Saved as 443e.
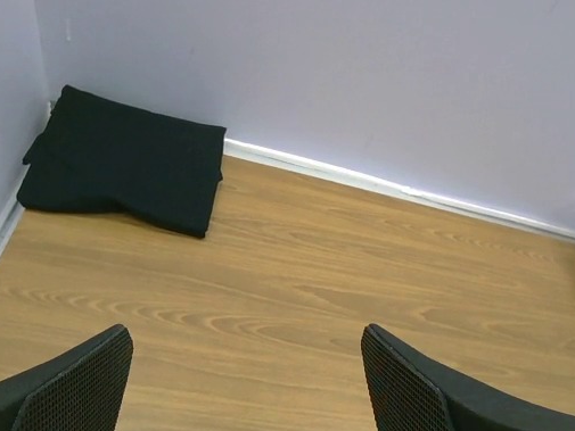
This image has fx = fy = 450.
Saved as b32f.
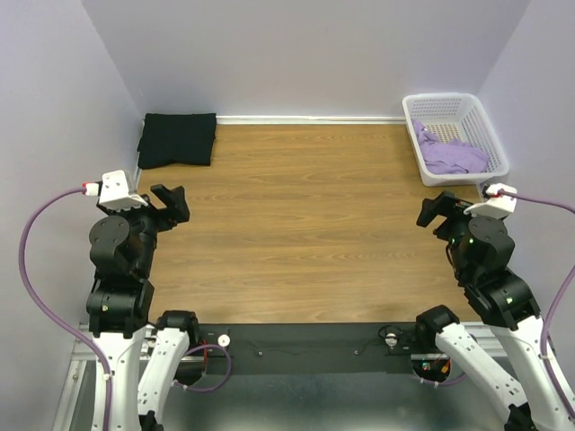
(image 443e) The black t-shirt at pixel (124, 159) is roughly 0.255 m across.
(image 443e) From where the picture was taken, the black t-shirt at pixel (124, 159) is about 0.624 m away.
